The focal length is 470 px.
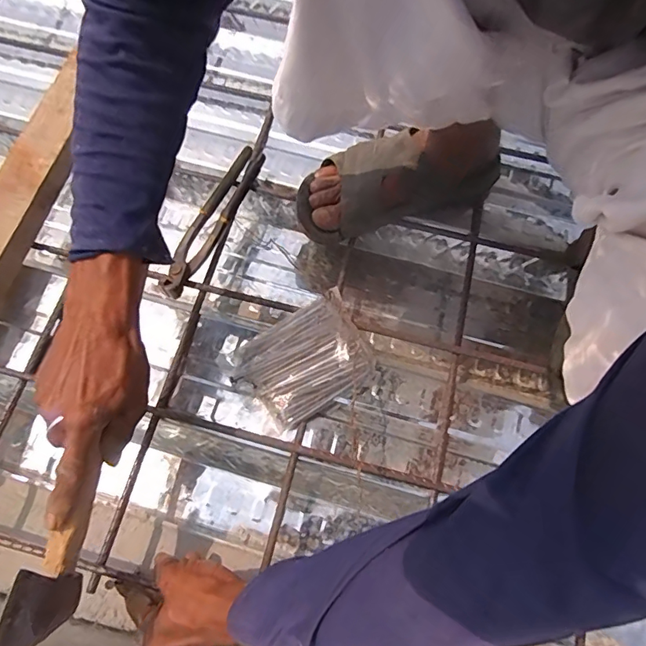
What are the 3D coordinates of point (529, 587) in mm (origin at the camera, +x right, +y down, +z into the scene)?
(81, 105, 180)

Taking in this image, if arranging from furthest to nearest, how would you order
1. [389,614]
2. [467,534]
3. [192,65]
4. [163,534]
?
[163,534] > [192,65] > [389,614] > [467,534]

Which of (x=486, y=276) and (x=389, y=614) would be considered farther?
(x=486, y=276)

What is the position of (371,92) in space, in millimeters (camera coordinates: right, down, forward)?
(29, -142, 307)

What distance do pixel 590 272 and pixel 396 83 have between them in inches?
7.18

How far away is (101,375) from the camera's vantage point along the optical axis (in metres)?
0.332

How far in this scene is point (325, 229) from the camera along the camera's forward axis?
0.560 meters

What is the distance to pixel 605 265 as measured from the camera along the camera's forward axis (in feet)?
1.036

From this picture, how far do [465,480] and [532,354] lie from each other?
206mm

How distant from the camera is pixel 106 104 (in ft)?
1.071

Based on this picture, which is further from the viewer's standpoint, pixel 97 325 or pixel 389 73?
pixel 97 325

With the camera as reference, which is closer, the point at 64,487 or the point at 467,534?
the point at 467,534

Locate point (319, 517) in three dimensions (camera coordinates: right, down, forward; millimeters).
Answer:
(-4, 216, 498)

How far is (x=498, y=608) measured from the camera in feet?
0.618

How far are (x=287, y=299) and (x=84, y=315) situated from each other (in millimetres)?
297

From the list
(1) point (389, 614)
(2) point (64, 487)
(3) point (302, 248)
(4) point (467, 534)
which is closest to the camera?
(4) point (467, 534)

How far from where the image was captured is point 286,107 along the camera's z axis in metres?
0.316

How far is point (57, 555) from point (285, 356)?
0.886 ft

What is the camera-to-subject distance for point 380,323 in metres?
0.596

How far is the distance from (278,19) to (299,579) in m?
0.777

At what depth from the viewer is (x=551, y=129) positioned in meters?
0.444

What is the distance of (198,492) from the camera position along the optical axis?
503mm

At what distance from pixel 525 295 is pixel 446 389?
20.2 centimetres
